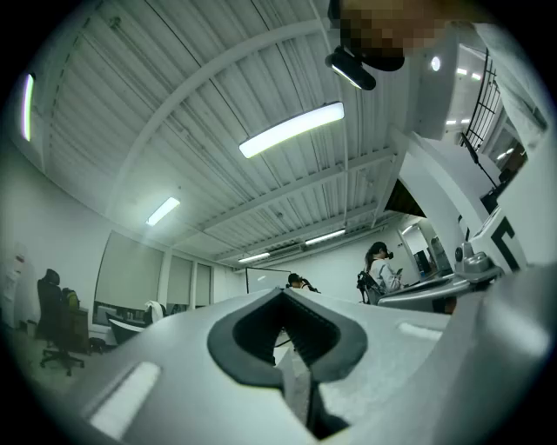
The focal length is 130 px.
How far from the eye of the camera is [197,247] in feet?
11.877

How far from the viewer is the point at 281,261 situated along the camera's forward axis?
14.959 feet

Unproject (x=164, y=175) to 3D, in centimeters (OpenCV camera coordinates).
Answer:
(-173.4, -71.4, 153.6)

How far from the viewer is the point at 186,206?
7.191 feet

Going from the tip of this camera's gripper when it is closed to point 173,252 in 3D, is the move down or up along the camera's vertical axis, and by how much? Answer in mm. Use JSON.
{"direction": "down", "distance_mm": 826}

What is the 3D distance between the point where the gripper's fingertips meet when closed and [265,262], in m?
4.836

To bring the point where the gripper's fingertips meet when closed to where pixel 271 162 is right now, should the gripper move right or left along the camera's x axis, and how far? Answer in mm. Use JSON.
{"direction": "left", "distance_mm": 129}

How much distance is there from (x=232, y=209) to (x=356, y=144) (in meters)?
2.435

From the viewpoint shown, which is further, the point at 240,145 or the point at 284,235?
the point at 284,235

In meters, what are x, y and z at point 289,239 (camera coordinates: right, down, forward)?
(0.277, 0.477, 3.621)

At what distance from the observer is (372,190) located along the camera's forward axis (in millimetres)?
2681

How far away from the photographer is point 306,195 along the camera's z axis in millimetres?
2532

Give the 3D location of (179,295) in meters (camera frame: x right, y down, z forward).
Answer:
(-2.779, 2.059, 2.856)

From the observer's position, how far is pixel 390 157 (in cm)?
169.5

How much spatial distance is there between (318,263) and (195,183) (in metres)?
4.175

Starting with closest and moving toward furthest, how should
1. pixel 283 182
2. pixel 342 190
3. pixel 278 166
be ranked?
pixel 278 166
pixel 283 182
pixel 342 190

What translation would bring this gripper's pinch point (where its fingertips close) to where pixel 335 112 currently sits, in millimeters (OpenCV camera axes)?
(548, -1147, 908)

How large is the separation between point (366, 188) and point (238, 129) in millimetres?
2747

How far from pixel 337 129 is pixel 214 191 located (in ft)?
6.850

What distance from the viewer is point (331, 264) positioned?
413.6cm

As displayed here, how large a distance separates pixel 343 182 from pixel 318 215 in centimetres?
107.9

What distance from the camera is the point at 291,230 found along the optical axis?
366.9 cm

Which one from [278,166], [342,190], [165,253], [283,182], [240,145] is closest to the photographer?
[240,145]

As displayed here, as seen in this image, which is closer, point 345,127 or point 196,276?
point 345,127

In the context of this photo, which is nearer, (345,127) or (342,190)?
(345,127)

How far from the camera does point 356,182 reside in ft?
7.803

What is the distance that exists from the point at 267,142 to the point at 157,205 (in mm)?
2396
